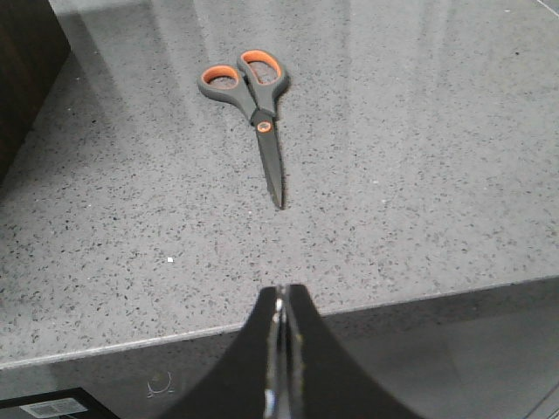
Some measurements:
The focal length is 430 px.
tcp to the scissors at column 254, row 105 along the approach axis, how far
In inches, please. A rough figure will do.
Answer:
About 10 inches, forward only.
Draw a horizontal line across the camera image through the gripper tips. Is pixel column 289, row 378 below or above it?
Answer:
Pixel column 289, row 378 appears below the gripper tips in the camera image.
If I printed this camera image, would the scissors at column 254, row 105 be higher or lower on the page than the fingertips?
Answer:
The scissors at column 254, row 105 is higher in the camera image.
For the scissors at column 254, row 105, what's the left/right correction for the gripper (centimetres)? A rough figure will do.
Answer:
2 centimetres to the left, approximately.
